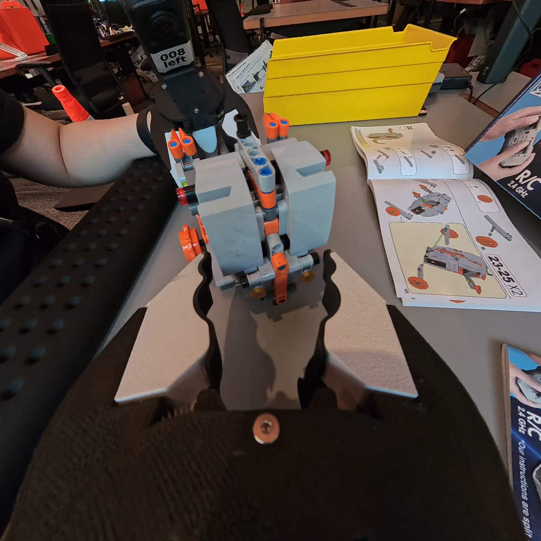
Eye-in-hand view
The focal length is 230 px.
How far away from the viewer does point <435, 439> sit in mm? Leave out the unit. 52
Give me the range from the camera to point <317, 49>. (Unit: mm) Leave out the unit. 495
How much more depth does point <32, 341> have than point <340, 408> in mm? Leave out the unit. 95
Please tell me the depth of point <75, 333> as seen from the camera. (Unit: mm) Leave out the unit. 171
